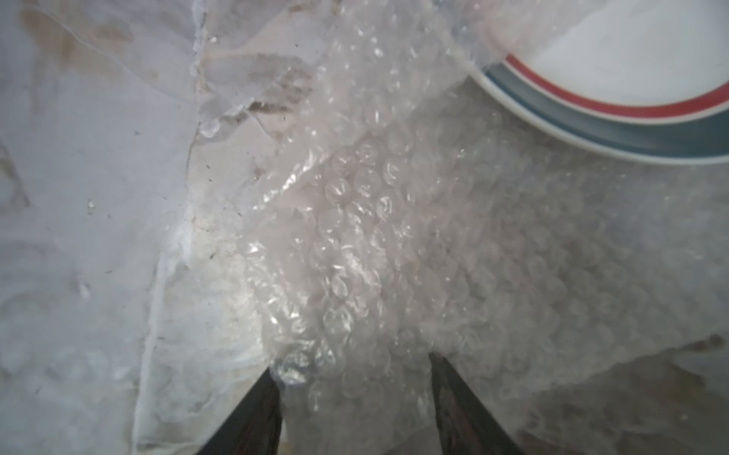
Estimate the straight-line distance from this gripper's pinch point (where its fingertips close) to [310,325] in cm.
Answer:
2.5

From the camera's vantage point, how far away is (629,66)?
9.6cm

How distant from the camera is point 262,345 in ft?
0.327

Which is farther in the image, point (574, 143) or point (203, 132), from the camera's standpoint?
point (203, 132)

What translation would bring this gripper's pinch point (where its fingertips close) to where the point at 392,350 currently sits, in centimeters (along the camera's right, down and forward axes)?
(1.2, -0.6, 0.2)

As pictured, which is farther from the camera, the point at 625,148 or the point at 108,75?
the point at 108,75

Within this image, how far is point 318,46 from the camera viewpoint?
0.109 meters

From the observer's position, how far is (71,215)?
10.4cm

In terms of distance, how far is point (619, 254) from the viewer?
0.314ft

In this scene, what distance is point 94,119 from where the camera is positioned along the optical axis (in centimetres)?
10.7

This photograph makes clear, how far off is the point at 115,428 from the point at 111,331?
3.4cm

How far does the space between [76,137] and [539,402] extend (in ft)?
0.687

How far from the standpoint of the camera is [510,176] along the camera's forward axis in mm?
98

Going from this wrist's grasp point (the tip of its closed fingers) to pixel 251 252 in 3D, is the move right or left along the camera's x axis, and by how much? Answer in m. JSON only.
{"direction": "left", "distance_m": 0.044}

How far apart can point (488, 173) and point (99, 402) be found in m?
0.172

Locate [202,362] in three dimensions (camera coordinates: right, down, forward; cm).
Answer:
(-6.1, 5.0, 9.9)

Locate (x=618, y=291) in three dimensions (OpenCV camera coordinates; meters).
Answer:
(0.097, 0.023, 0.095)

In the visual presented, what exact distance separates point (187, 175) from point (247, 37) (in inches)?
2.40

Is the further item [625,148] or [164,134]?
[164,134]

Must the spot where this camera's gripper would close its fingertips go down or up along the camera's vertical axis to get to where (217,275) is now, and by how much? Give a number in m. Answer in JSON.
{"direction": "up", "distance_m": 0.032}

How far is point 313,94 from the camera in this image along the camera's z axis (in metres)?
0.107

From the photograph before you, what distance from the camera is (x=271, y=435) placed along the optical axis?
0.265 ft

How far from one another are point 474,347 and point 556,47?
0.361 ft

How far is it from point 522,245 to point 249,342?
111 millimetres

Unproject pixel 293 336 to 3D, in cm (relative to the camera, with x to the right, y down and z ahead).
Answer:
(-2.5, 4.0, 9.7)
